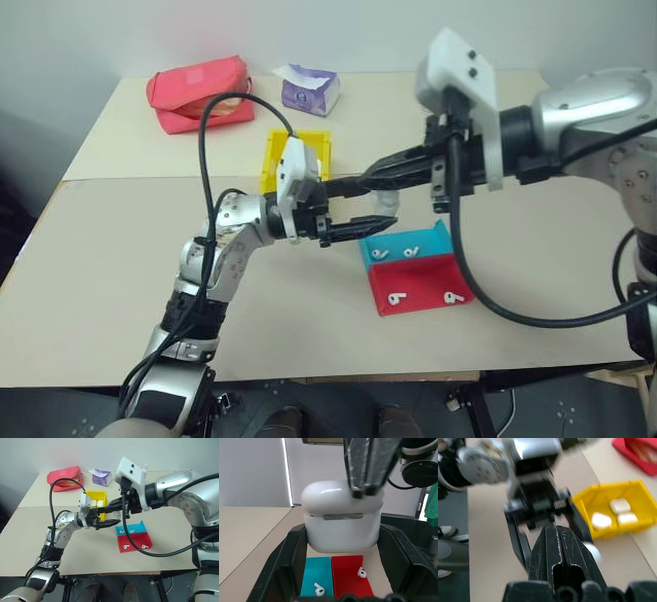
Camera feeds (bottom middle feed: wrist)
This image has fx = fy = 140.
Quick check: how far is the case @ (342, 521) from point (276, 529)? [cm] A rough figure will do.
Estimated: 49 cm.
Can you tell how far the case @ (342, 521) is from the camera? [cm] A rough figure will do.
8 cm from the camera.
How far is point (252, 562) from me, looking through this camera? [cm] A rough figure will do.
That's 35 cm.
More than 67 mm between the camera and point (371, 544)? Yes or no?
yes
